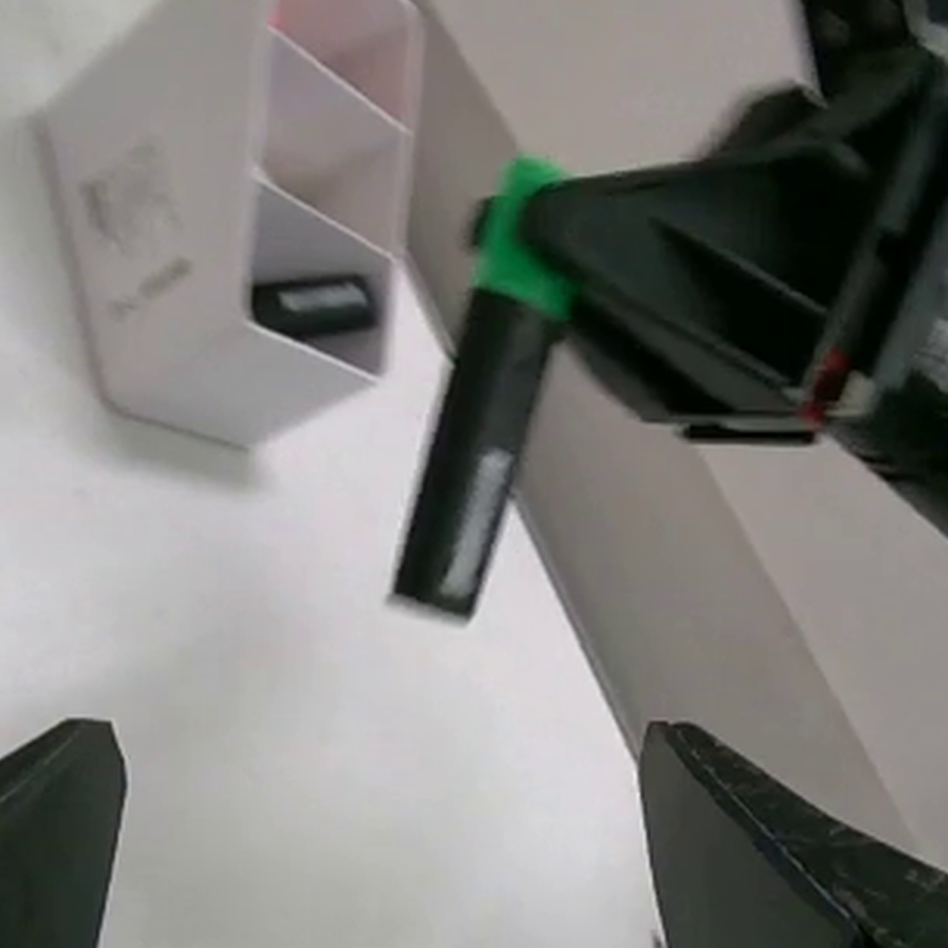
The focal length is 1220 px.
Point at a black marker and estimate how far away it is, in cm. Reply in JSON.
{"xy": [477, 455], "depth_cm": 27.0}
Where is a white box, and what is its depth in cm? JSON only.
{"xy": [237, 194], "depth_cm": 42.4}
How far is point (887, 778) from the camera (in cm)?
78.0
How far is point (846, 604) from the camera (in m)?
0.762
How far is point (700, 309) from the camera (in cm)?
28.8
